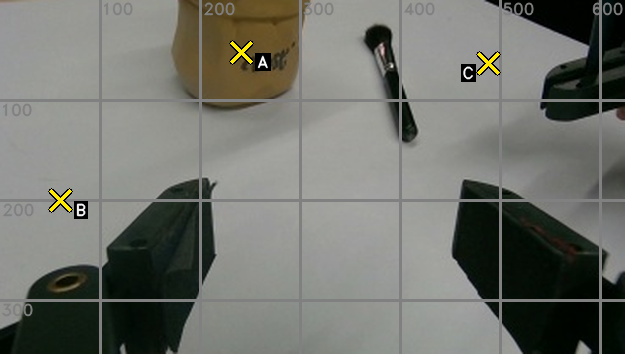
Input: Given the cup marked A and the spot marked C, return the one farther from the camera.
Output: the spot marked C
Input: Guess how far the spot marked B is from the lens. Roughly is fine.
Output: 165mm
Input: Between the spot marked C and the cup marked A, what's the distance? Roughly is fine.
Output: 267mm
